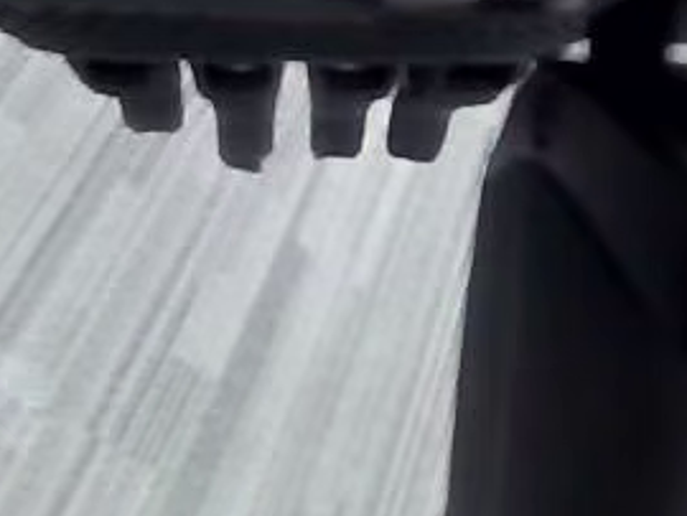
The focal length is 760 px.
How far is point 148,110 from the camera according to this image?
0.127 metres

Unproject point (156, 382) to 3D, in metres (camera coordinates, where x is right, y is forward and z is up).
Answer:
(-0.148, 0.608, -0.099)

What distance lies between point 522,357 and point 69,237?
0.570 metres

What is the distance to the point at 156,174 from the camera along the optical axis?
623 mm

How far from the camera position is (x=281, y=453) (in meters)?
0.667

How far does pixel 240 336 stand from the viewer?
2.151ft

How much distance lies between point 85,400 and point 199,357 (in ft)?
0.319

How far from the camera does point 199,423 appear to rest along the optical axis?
0.626m

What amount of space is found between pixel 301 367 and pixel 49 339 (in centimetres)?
22.2

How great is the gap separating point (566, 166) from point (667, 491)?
0.020 m

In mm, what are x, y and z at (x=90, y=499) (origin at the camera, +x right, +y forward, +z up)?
(-186, 571, -176)

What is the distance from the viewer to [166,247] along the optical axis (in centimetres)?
62.3

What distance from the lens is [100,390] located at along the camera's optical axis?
0.582 meters

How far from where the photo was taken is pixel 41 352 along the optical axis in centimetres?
56.0

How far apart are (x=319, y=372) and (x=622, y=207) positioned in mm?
661

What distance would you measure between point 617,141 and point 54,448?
1.894 feet

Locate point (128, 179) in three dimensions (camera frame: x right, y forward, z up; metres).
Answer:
(-0.176, 0.609, 0.063)

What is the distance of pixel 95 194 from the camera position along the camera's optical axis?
0.592 meters
